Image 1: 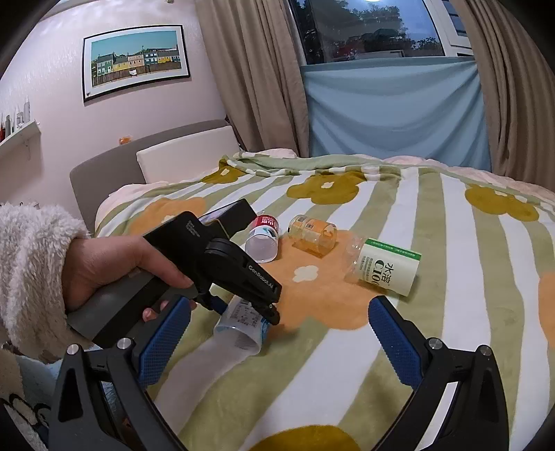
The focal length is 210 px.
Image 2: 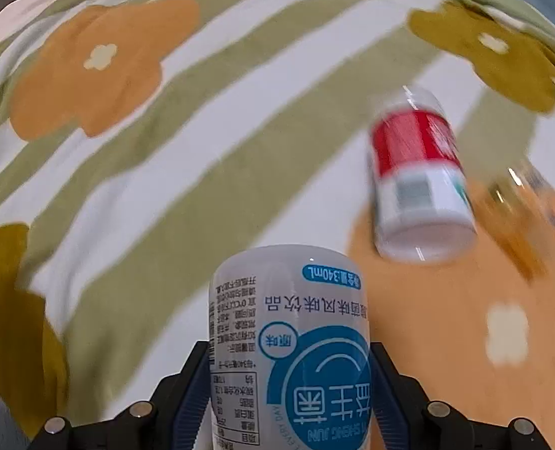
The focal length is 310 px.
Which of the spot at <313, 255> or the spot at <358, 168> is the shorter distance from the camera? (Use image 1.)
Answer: the spot at <313, 255>
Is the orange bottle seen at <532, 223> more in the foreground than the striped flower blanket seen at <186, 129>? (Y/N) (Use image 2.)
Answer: Y
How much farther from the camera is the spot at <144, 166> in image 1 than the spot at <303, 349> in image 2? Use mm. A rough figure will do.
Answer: 794 mm
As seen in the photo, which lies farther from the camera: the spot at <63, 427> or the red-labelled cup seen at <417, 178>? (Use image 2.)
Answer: the red-labelled cup seen at <417, 178>
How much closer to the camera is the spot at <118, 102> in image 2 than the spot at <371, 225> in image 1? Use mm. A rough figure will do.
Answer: 127 mm
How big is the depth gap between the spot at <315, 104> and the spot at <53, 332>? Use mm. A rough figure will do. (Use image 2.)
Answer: 95 mm
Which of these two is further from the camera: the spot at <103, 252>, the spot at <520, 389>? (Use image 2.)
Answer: the spot at <103, 252>
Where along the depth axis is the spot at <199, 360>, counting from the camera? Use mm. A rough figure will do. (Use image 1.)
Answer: 231 mm
